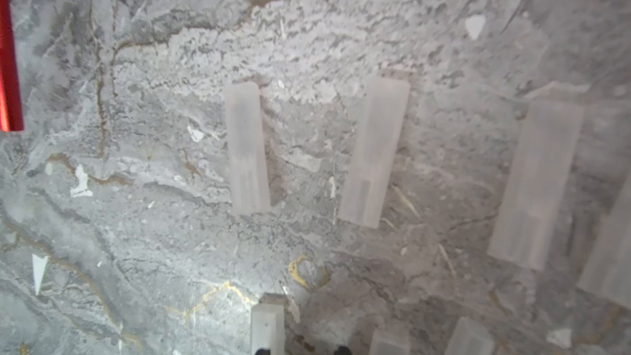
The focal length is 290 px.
Operator: Tell me the width of the cap at [377, 151] in the real world. Use meters. Return JSON.
Robot: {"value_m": 0.013}
